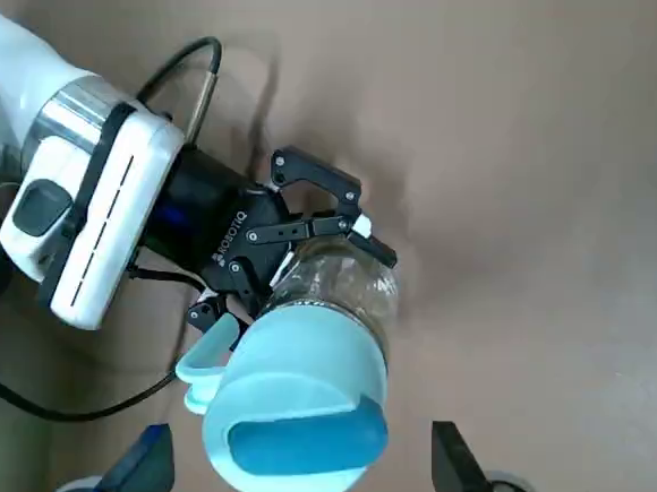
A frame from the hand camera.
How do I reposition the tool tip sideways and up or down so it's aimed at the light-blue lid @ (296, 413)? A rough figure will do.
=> Left 2 mm / up 11 mm.
